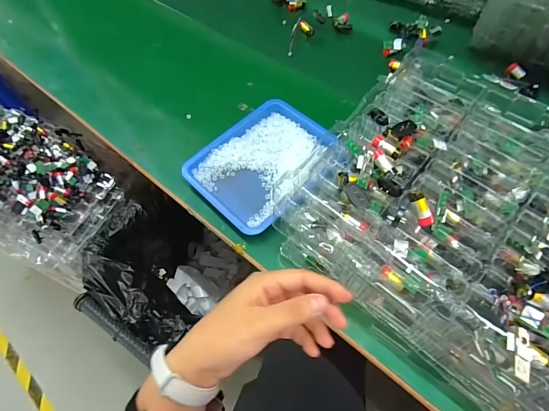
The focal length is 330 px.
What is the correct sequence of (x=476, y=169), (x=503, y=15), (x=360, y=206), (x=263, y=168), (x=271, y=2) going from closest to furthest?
(x=360, y=206)
(x=476, y=169)
(x=263, y=168)
(x=503, y=15)
(x=271, y=2)

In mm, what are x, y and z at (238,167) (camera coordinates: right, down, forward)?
(-59, -62, 537)

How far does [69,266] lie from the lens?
0.735 meters

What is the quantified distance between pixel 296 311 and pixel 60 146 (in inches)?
31.72

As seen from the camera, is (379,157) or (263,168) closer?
(379,157)

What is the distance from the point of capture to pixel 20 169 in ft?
2.556

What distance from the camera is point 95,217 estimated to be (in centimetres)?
77.1

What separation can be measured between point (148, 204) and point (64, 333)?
1.028 m

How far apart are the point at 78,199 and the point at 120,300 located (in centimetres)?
27.7

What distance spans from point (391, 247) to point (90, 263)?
594 mm

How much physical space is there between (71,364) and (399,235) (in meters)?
1.571

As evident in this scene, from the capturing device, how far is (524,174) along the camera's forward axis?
38.9cm

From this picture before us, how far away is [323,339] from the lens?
29.9 cm

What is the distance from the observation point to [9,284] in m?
1.328

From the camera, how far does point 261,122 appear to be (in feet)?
1.882

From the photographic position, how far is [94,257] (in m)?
0.682

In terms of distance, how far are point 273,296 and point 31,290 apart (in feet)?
4.864

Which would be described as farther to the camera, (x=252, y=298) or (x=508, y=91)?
(x=508, y=91)

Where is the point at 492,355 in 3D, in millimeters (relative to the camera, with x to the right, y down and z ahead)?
(204, 140, 306)

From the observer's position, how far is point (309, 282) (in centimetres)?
29.2

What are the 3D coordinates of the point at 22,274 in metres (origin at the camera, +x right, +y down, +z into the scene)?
(-1.029, 0.281, 1.346)

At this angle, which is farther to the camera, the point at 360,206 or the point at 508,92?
the point at 508,92

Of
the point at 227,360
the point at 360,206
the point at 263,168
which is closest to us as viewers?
the point at 227,360
